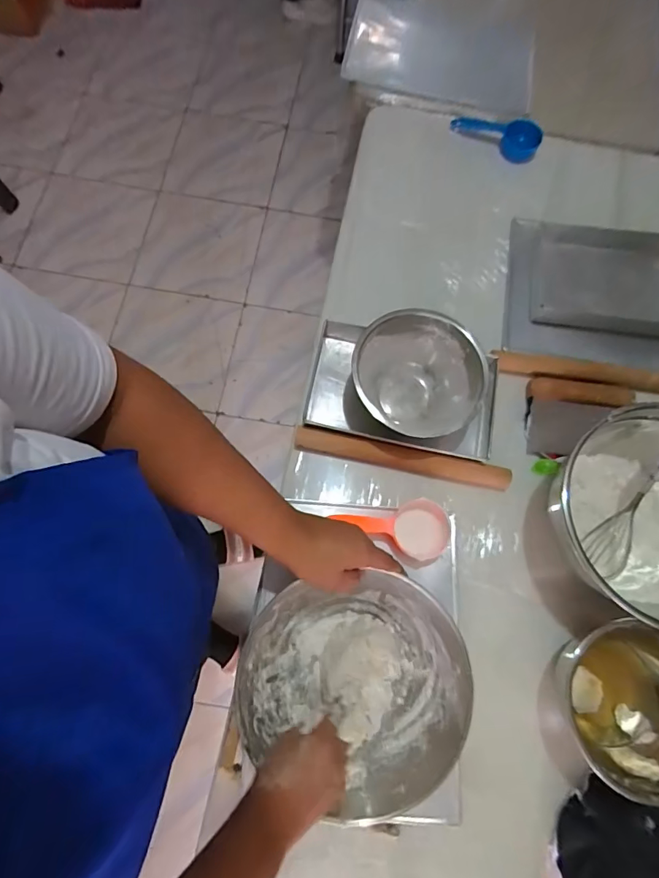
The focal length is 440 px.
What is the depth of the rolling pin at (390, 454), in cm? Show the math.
Edge pixels: (295, 436), (510, 481)
True size across the view ≈ 30.7 cm
Size in the image = sqrt((510 - 295)^2 + (481 - 436)^2) = 220 px
Distance = focal length * true size / size in the image = 440 * 30.7 / 220 = 61.4 cm
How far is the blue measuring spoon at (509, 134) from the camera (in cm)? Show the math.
Edge pixels: (451, 130), (543, 133)
True size across the view ≈ 16.3 cm
Size in the image = sqrt((543 - 451)^2 + (133 - 130)^2) = 92 px
Distance = focal length * true size / size in the image = 440 * 16.3 / 92 = 78.0 cm
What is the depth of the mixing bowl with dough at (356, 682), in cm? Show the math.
Edge pixels: (366, 570), (366, 827)
True size across the view ≈ 28.8 cm
Size in the image = 827 - 570 = 257 px
Distance = focal length * true size / size in the image = 440 * 28.8 / 257 = 49.3 cm
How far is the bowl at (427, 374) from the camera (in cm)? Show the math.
Edge pixels: (351, 374), (487, 374)
True size across the view ≈ 19.0 cm
Size in the image = 487 - 351 = 136 px
Distance = focal length * true size / size in the image = 440 * 19.0 / 136 = 61.5 cm
